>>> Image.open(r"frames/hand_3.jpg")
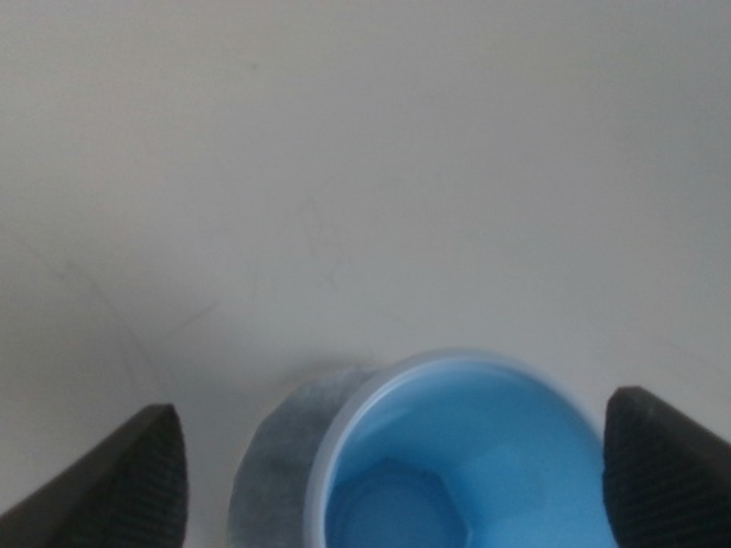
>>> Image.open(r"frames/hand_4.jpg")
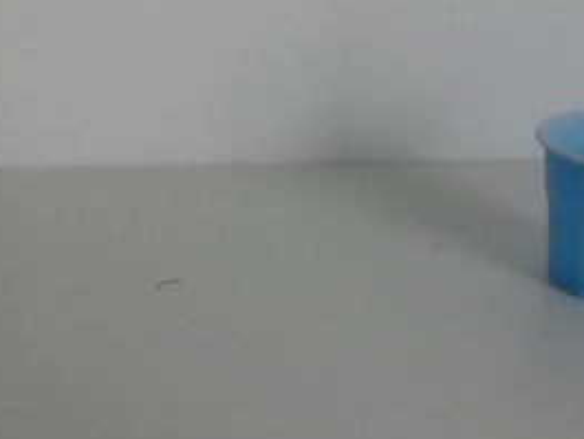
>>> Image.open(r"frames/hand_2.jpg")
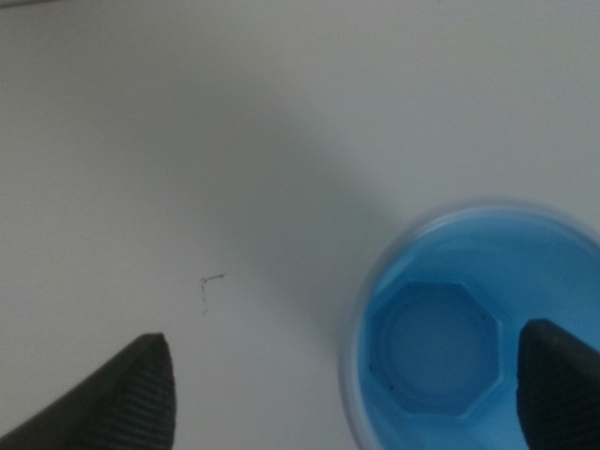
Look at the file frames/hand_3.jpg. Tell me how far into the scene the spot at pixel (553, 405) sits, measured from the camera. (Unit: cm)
about 18.9cm
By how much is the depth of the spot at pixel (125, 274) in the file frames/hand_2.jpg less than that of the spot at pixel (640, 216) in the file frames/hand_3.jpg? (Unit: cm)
7.4cm
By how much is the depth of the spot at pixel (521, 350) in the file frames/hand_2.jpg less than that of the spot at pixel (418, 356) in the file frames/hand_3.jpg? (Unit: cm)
10.5cm
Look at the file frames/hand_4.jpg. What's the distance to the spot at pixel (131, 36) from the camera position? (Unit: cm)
about 62.0cm
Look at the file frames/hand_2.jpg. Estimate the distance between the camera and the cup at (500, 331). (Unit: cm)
about 19.2cm
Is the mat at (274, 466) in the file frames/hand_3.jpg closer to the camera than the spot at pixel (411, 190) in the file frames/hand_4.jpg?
yes
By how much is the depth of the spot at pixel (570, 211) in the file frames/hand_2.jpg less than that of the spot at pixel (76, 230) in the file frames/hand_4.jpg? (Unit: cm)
36.9cm
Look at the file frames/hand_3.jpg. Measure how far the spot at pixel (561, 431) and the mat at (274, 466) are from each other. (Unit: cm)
about 8.2cm
